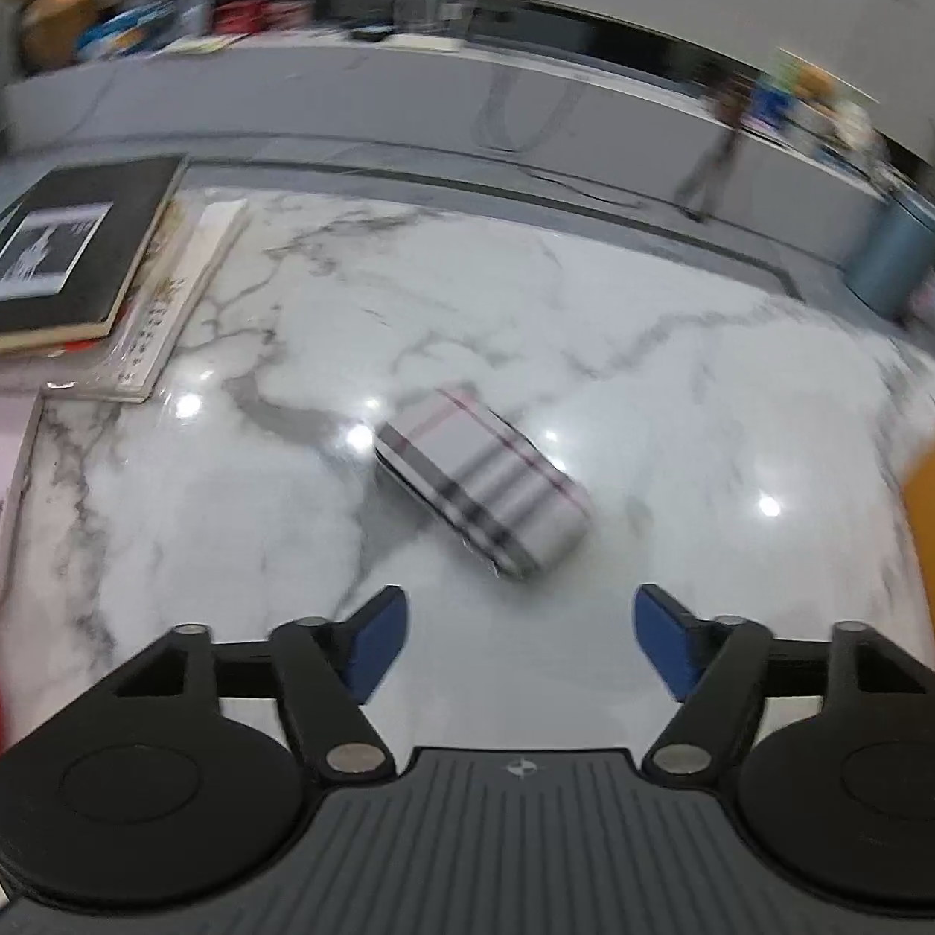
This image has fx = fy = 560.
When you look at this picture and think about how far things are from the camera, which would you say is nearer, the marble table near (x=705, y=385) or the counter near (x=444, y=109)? the marble table
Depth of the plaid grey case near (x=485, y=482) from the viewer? about 26.2 cm
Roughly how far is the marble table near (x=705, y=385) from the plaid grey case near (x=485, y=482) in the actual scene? about 19.7 cm
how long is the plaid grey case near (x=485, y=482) about 11.1 cm
